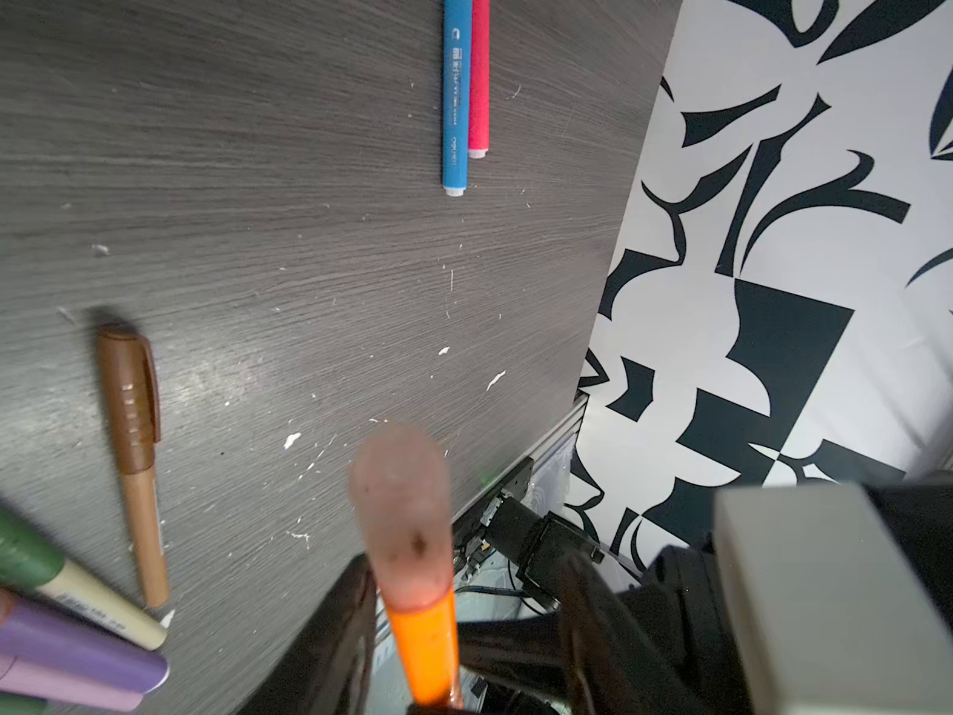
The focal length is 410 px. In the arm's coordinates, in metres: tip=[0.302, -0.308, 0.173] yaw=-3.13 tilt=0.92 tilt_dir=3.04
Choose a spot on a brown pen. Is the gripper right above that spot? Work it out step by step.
Brown pen: at (122, 346)
Going straight down, the gripper lands at: (177, 353)
Offset right in the picture ≈ -0.018 m
Offset up in the picture ≈ 0.015 m
Picture right, in the arm's axes = (cos(yaw), sin(yaw)) = (cos(-3.13), sin(-3.13)) = (-1.000, -0.012)
Picture up, in the arm's axes = (-sin(yaw), cos(yaw)) = (0.012, -1.000)
Move = offset right · picture right + offset up · picture up = -0.018 · (-1.000, -0.012) + 0.015 · (0.012, -1.000) = (0.018, -0.015) m
Target = tip + move = (0.302, -0.308) + (0.018, -0.015) = (0.320, -0.323) m
Length of the move = √(0.018² + (-0.015)²) = 0.023 m
Lined up (within 0.02 m)? 0.023 ≥ 0.02, so no
